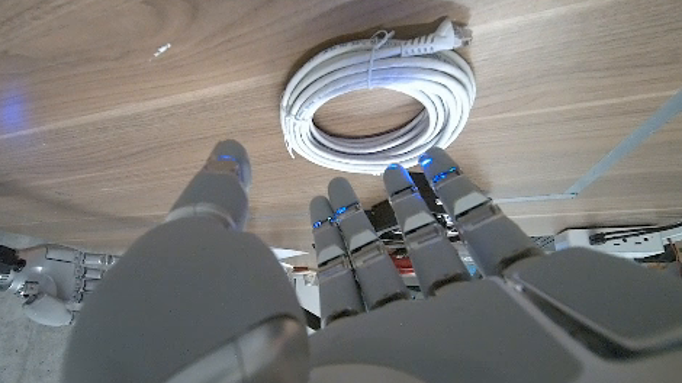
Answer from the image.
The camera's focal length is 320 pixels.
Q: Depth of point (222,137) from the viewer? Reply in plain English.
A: Point (222,137) is at a depth of 33.3 cm.
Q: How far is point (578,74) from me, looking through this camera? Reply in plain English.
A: Point (578,74) appears at a camera distance of 26.2 cm.
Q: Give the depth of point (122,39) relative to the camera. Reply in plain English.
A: The range from the camera to point (122,39) is 21.5 cm.
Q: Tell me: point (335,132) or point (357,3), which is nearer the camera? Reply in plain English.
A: Between point (335,132) and point (357,3), the one closer to the camera is point (357,3).
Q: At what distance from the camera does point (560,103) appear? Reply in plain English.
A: The camera is separated from point (560,103) by 29.5 cm.
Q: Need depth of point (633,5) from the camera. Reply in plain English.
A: Looking through the camera, point (633,5) is about 21.0 cm away.
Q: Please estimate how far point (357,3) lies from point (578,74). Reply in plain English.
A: The straight-line distance between point (357,3) and point (578,74) is 17.5 cm.
